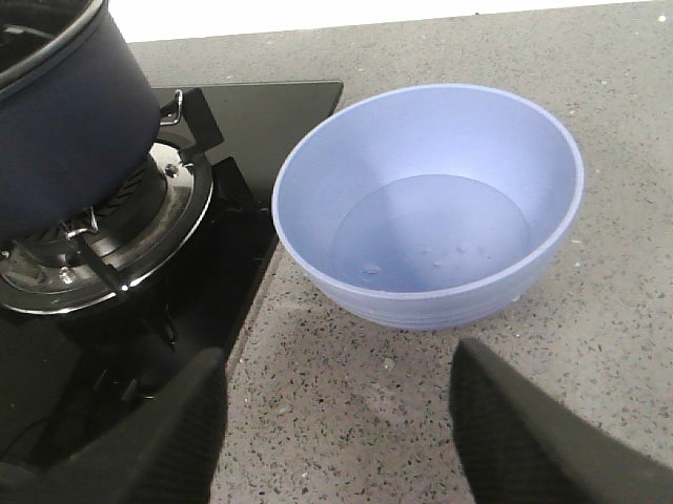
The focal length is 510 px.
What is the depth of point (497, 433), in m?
0.088
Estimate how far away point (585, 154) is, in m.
0.338
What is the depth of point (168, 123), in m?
0.363
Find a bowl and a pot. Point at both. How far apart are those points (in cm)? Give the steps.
Bowl: at (424, 205), depth ≈ 31.9 cm
Pot: at (80, 116), depth ≈ 27.5 cm
Difference in the image plane ≈ 19.5 cm
Depth difference = 31.9 - 27.5 = 4.4 cm
Distance = √(difference in the image plane² + depth difference²) = √(19.5² + 4.4²) = 20.0 cm
